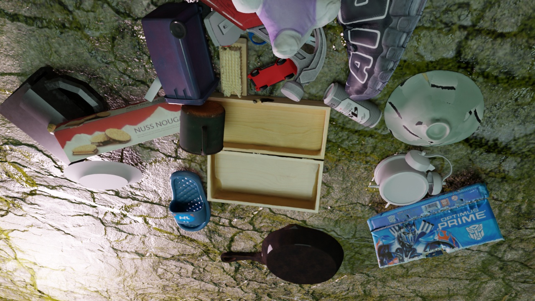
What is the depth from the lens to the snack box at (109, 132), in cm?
75.4
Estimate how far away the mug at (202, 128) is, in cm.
70.9
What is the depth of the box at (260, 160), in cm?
80.2
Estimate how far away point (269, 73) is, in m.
0.685
